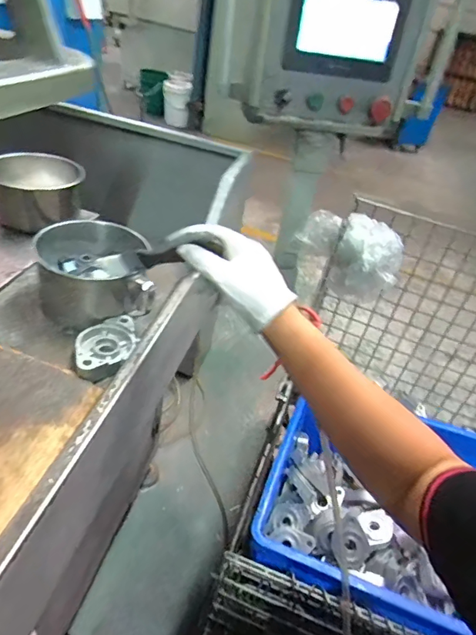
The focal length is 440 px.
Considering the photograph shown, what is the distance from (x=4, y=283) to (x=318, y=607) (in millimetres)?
686

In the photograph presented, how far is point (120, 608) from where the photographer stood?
1100 mm

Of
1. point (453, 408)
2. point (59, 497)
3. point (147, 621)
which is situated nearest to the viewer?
point (59, 497)

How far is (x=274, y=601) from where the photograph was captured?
73.3cm

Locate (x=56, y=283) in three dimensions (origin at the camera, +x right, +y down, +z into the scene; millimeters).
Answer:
(-223, -42, 540)

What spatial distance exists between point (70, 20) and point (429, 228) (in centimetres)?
171.2

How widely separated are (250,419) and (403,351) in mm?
554

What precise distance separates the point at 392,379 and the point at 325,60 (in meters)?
1.01

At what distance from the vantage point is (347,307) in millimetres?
1299

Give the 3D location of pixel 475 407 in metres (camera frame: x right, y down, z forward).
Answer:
(0.782, 0.297, 1.451)

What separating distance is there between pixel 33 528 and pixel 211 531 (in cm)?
104.4

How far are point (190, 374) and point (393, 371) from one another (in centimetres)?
69.4

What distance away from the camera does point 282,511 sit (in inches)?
33.73

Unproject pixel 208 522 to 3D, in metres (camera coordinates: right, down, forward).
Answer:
(-0.085, 0.595, 1.279)

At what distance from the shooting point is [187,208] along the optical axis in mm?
981

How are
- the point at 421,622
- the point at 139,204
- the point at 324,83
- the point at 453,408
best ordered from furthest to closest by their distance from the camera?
the point at 453,408 → the point at 139,204 → the point at 324,83 → the point at 421,622

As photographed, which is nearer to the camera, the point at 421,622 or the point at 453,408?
the point at 421,622

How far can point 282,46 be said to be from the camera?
2.374 ft

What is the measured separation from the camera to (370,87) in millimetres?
776

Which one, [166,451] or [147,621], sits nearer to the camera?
[147,621]

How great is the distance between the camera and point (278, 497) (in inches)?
35.87

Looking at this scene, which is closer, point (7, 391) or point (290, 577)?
point (7, 391)

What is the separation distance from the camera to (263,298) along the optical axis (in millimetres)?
422
